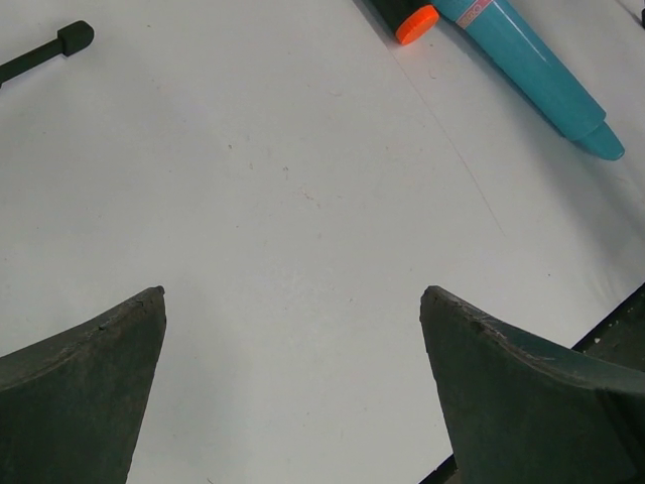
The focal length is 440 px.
### How far back from the lens is the spot at pixel x=271, y=78? In cm, please. Reply in plain English.
The spot at pixel x=271, y=78 appears at a camera distance of 29.6 centimetres.

### The spot at pixel x=570, y=224 is how far from the camera? In cm, please. Reply in plain English.
In this image, the depth of the spot at pixel x=570, y=224 is roughly 35.7 centimetres.

### Answer this for the image: the spot at pixel x=540, y=444 closer to the camera than the spot at pixel x=301, y=237? (yes/no)
yes

### Depth to the spot at pixel x=350, y=150, please. In cm, please. Reply in plain English.
Measured from the camera, the spot at pixel x=350, y=150 is 30.3 centimetres away.

### What's the camera depth reading for the spot at pixel x=245, y=42? In cm, please. Reply in plain English.
From the lens, the spot at pixel x=245, y=42 is about 29.6 centimetres away.

### camera to the spot at pixel x=343, y=42 distance pls
In cm, please. Reply in plain English.
The picture puts the spot at pixel x=343, y=42 at a depth of 32.5 centimetres.

